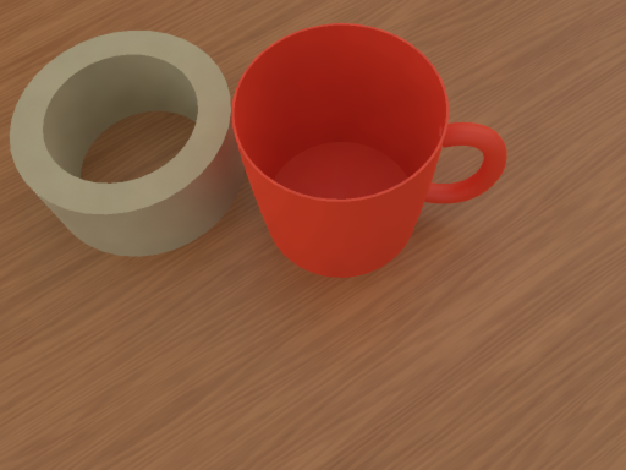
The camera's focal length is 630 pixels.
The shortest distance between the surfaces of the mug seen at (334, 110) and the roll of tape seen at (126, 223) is 1.3 centimeters.
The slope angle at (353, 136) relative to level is 85 deg.
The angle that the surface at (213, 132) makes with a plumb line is 90 deg.
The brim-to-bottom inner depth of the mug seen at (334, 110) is 8.5 centimeters.
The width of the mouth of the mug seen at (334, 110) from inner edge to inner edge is 8.6 centimeters.
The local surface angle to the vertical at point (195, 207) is 0 deg.
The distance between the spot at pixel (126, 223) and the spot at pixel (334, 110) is 11.8 centimeters.
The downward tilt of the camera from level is 65 deg.
